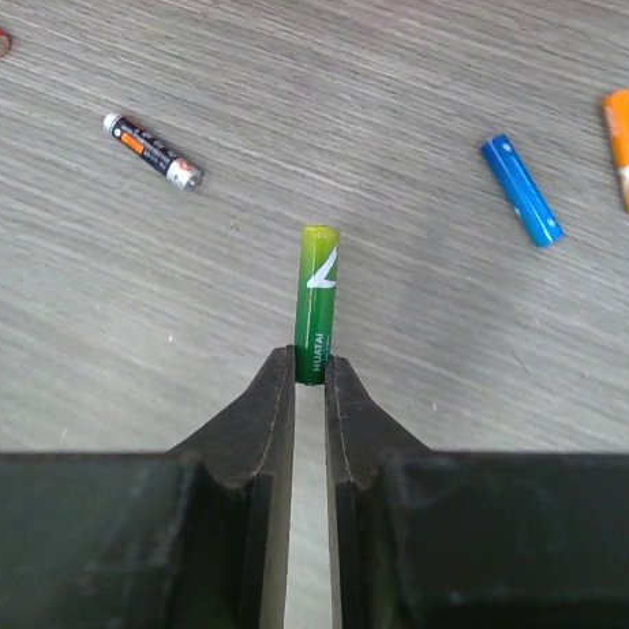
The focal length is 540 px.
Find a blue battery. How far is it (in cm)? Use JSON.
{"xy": [525, 198], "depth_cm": 18.7}
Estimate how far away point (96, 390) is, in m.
0.217
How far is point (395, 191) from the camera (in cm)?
20.1
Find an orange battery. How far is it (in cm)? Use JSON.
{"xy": [620, 107], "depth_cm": 18.2}
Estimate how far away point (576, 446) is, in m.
0.195
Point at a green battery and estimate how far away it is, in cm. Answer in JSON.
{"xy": [319, 257], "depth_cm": 13.6}
